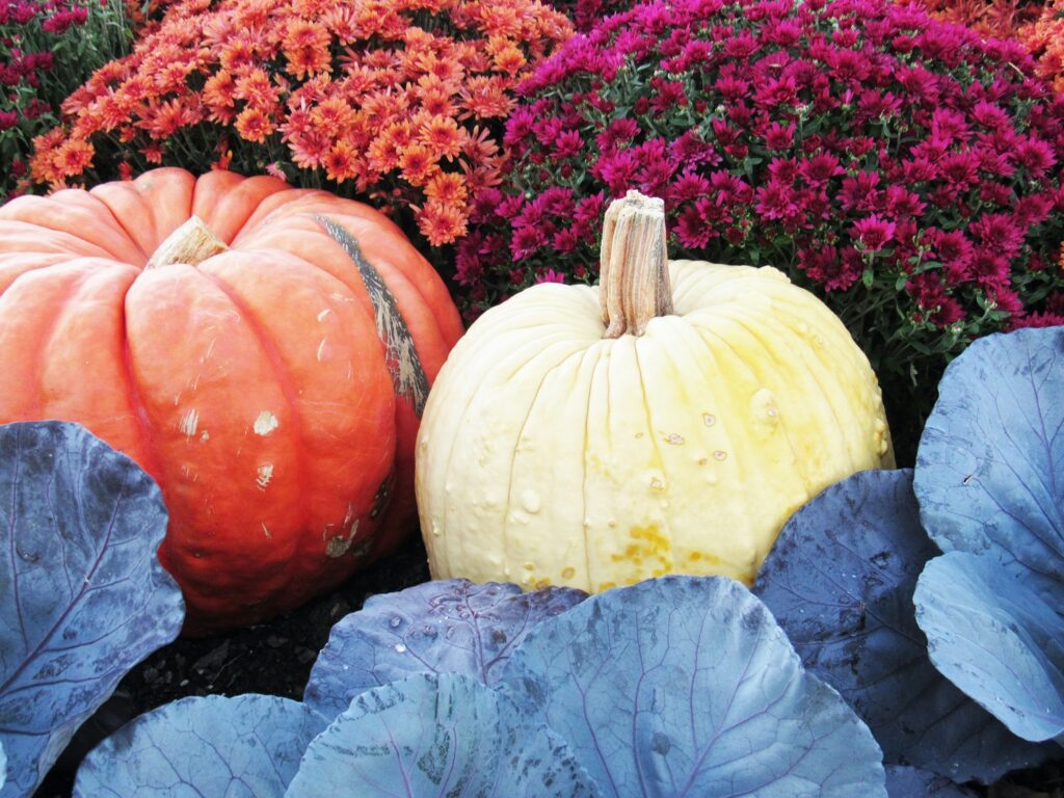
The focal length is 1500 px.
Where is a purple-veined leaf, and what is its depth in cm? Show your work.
Location: (879, 628)
Edge pixels: (808, 502), (966, 779)
Apparent size = √((966 − 808)² + (779 − 502)²) = 319 px
True size ≈ 19.2 cm
Depth = focal length × true size / apparent size = 1500 × 19.2 / 319 = 90.3 cm
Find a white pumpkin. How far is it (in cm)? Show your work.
Location: (639, 423)
Edge pixels: (416, 486), (862, 355)
Apparent size = √((862 − 416)² + (486 − 355)²) = 465 px
True size ≈ 29.1 cm
Depth = focal length × true size / apparent size = 1500 × 29.1 / 465 = 93.9 cm
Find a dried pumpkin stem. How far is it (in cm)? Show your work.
Location: (633, 265)
Edge pixels: (631, 335), (637, 191)
Apparent size = √((637 − 631)² + (335 − 191)²) = 144 px
True size ≈ 9.2 cm
Depth = focal length × true size / apparent size = 1500 × 9.2 / 144 = 95.8 cm
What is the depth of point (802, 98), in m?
1.112
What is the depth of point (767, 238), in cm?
107.8
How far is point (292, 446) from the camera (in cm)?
100.0
